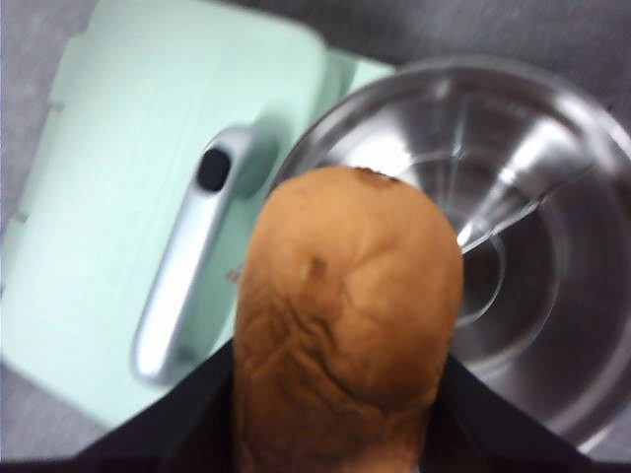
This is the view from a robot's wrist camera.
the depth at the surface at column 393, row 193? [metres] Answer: 0.087
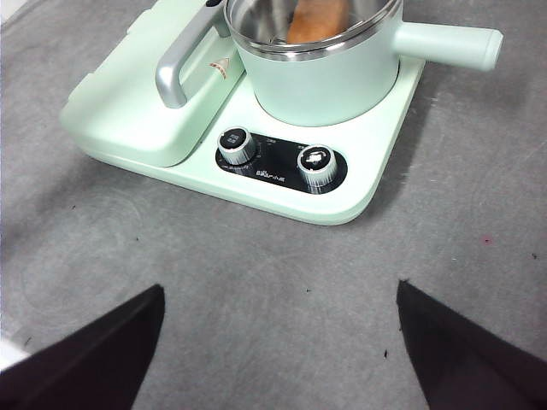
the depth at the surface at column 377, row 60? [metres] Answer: 0.331
